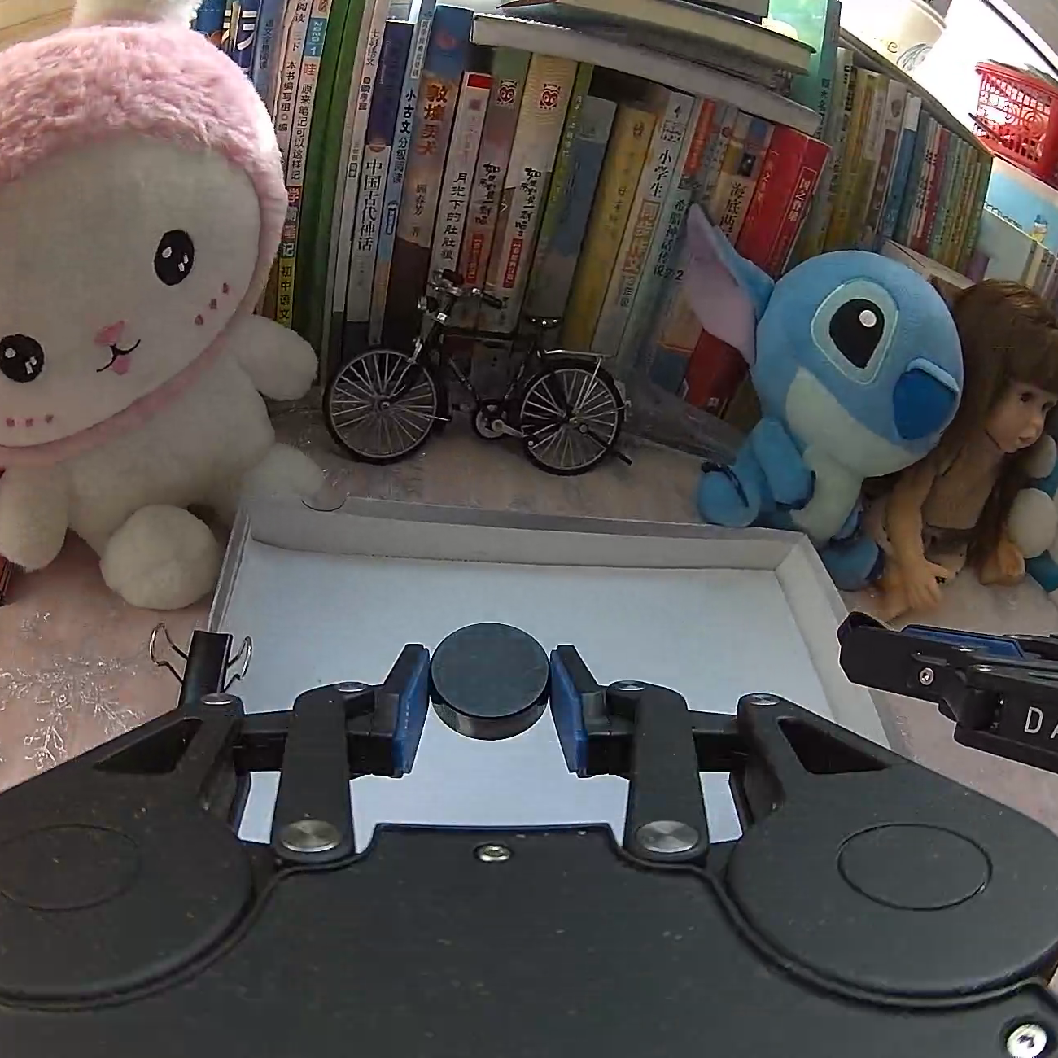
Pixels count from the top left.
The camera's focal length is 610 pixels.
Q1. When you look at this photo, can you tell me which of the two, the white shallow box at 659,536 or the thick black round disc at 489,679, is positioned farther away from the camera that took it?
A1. The white shallow box

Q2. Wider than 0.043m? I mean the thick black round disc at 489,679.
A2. No

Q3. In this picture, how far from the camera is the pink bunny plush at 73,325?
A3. 14cm

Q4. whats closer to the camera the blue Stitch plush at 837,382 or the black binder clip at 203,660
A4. The black binder clip

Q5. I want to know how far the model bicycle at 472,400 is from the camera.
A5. 35cm

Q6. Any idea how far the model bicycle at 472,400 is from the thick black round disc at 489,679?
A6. 25cm

